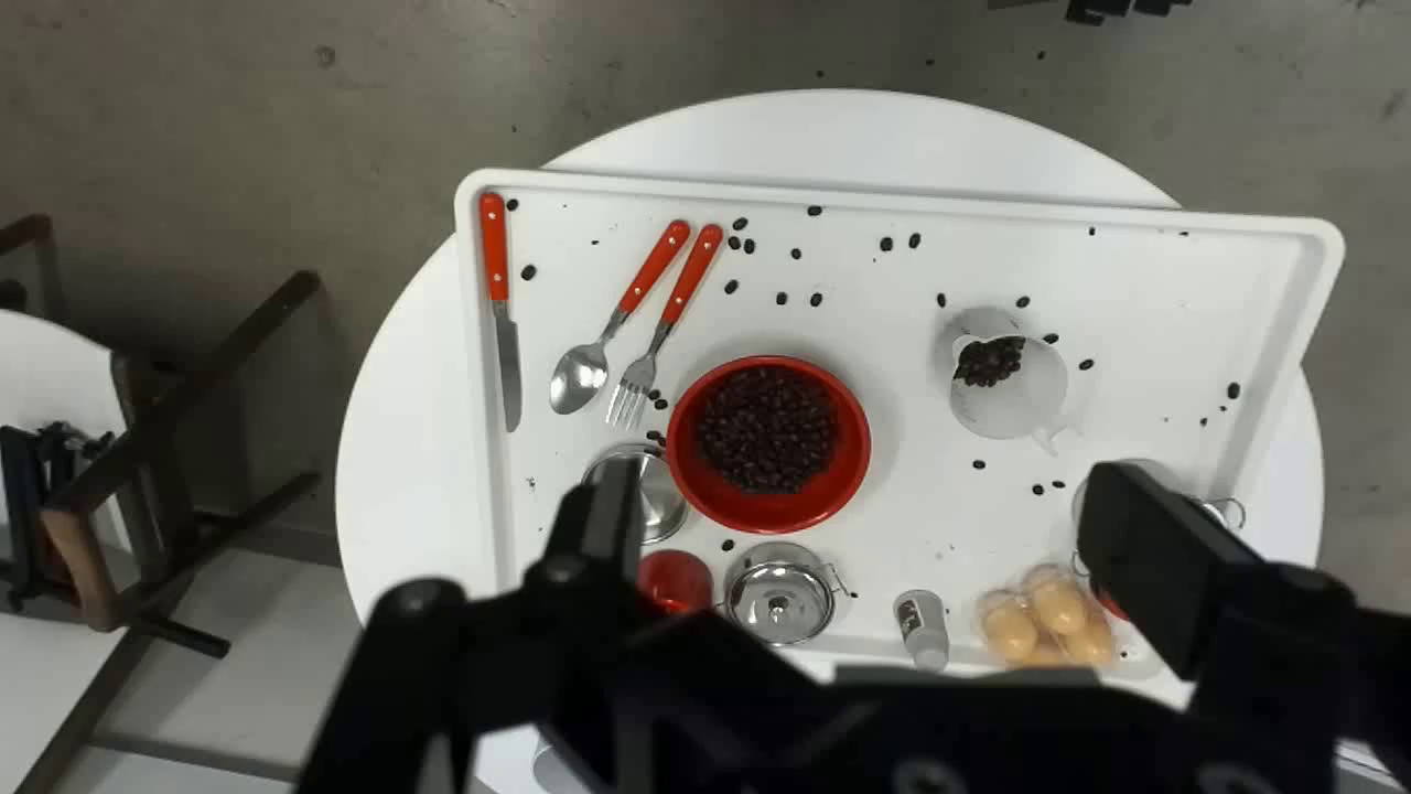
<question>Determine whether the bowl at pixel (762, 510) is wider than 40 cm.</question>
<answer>No.</answer>
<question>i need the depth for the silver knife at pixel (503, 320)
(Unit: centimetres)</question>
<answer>About 68.2 cm from the camera.</answer>
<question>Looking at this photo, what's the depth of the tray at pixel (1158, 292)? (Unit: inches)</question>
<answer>Approximately 24.8 in.</answer>
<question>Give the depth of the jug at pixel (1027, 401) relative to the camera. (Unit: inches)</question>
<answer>Maybe 26.5 in.</answer>
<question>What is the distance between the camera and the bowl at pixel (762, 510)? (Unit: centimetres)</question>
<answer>Roughly 69.6 cm.</answer>
